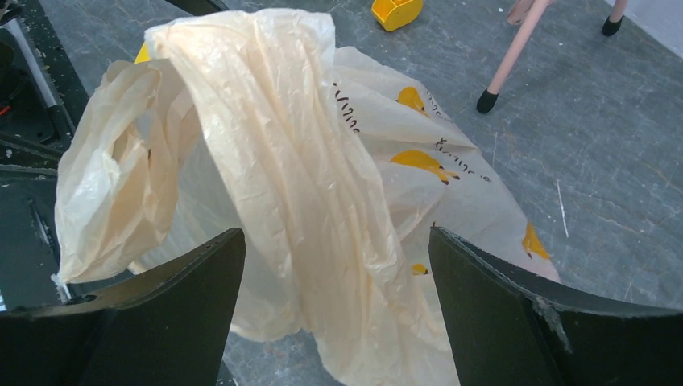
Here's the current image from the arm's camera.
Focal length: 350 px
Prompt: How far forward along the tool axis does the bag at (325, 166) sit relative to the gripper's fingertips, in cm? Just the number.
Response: 0.6

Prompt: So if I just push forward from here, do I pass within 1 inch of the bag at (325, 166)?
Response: no

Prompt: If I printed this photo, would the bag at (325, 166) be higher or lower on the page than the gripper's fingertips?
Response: higher

